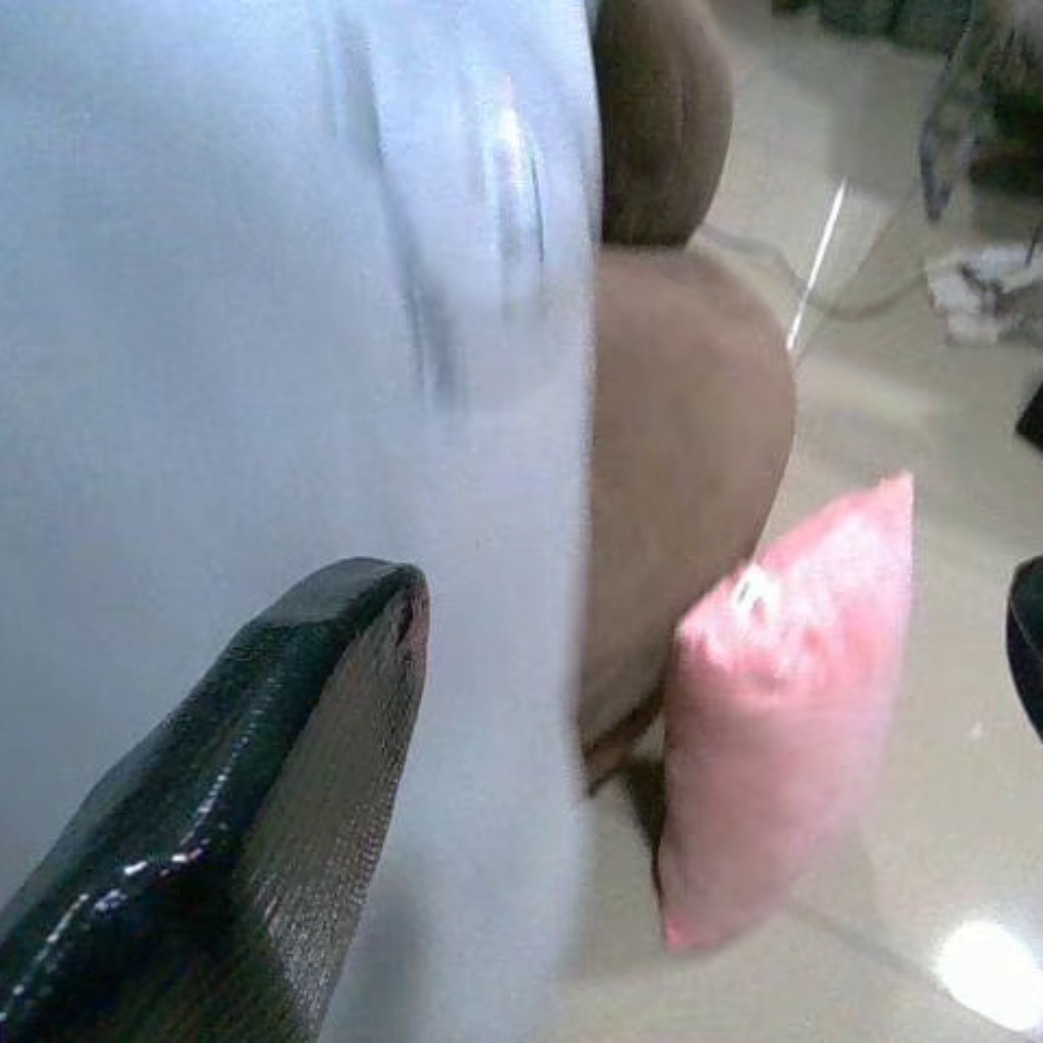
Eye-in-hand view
[request] how long is the pink pillow
[inches] Number only.
[reply] 15.0
[request] Find the distance between the pink pillow and the camera. [inches] Number only.
[reply] 24.1
